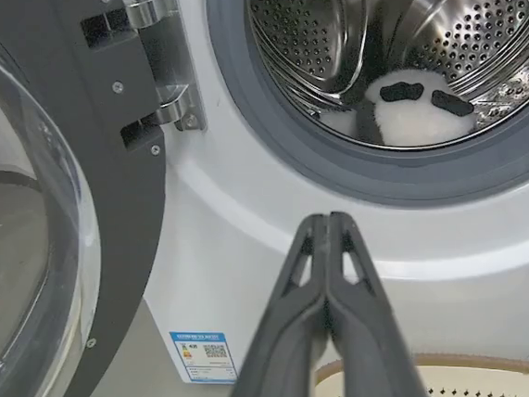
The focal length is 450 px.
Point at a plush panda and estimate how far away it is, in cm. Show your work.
Location: (426, 116)
Edge pixels: (375, 121), (454, 95)
Size in pixels = √((454 − 375)² + (121 − 95)²) = 83 px
Actual size ≈ 9.8 cm
Distance from the camera = focal length × actual size ÷ size in pixels = 450 × 9.8 ÷ 83 = 53.1 cm
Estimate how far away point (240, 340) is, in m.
0.548
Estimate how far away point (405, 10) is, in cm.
61.9
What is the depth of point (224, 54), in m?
0.361
